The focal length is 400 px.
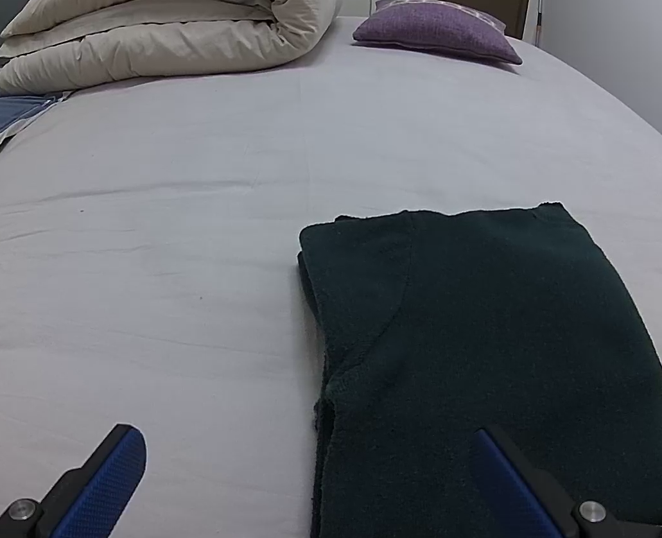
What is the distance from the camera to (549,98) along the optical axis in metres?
0.74

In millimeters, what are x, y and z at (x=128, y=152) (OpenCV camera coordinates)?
(-285, -174, 500)

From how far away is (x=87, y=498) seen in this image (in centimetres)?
6.5

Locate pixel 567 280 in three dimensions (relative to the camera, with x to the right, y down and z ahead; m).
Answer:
(0.187, 0.005, 0.274)

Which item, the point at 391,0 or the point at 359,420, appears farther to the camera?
the point at 391,0

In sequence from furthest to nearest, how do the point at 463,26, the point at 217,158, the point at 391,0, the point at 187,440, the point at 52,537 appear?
1. the point at 391,0
2. the point at 463,26
3. the point at 217,158
4. the point at 187,440
5. the point at 52,537

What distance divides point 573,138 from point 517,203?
1.065 ft

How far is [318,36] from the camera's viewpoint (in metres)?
0.72

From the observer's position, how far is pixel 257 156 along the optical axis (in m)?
0.48

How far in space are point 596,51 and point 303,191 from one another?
2.36 metres

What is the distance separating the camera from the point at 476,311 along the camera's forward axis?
0.840 feet

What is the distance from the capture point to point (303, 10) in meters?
0.67

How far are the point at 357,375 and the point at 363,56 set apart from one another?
86.0 cm

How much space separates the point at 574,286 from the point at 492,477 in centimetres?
23.4

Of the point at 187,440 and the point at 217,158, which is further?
the point at 217,158

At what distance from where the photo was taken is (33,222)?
1.272ft

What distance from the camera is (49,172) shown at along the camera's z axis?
480 mm

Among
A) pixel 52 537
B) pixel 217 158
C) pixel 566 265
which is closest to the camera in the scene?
pixel 52 537

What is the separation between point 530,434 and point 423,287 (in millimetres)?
126

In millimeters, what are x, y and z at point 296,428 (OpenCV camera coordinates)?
(-21, 99, 233)

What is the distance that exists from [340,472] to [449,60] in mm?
989

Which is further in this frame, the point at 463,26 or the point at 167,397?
the point at 463,26

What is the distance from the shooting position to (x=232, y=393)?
248mm
